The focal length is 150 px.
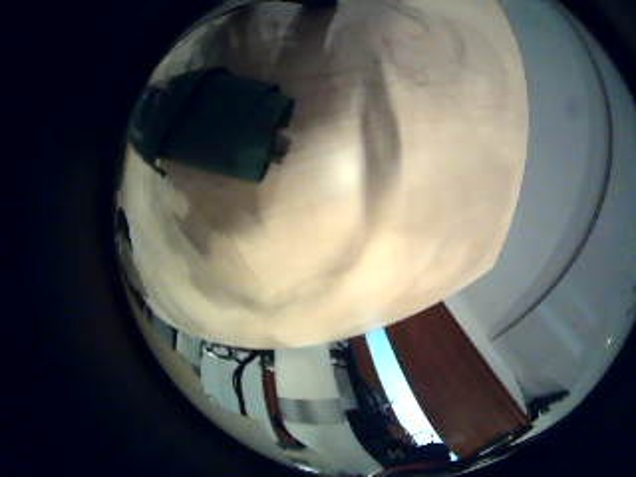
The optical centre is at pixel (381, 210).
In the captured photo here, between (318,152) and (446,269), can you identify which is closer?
(318,152)

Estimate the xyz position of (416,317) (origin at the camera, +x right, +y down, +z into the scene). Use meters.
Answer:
(0.296, 0.935, 1.114)

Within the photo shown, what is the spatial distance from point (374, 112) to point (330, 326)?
0.181 metres

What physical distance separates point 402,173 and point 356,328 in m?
0.169

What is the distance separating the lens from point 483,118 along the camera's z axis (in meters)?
0.078

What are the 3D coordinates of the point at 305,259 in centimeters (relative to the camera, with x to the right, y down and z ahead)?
(-4.6, 2.9, 8.0)

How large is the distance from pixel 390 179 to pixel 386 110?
34 millimetres

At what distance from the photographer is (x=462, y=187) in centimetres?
9.6

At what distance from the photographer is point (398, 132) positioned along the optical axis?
0.218 ft

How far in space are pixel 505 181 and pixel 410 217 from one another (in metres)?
0.107

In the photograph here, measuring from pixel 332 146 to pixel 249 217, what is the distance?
57 millimetres

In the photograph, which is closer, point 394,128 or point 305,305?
point 394,128

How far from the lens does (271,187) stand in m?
0.059

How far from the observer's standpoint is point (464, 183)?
0.095 metres

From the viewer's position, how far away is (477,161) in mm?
91

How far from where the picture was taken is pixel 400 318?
6.24 inches

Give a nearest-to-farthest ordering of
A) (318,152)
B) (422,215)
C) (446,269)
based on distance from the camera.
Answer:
(318,152)
(422,215)
(446,269)

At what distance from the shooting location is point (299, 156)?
0.190ft

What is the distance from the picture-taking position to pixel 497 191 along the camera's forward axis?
11.5 cm

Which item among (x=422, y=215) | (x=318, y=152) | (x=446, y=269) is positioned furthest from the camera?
(x=446, y=269)

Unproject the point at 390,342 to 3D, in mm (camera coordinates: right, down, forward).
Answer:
(66, 1095, 970)

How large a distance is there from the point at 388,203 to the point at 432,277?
9.7 centimetres

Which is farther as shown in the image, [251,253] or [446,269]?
[446,269]
